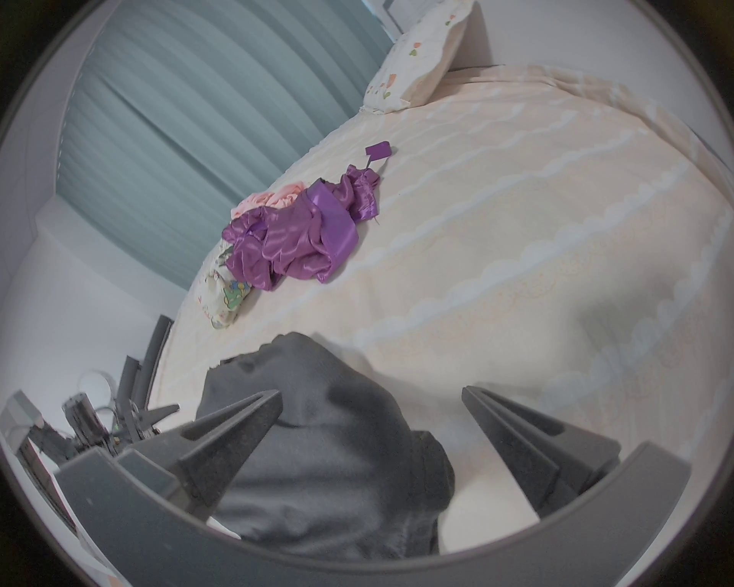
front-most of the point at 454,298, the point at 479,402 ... point at 479,402
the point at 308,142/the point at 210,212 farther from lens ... point at 210,212
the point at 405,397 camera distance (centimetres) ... 11.3
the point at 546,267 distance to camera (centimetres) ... 9.7
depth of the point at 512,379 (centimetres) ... 8.5
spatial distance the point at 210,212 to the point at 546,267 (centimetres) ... 213.6
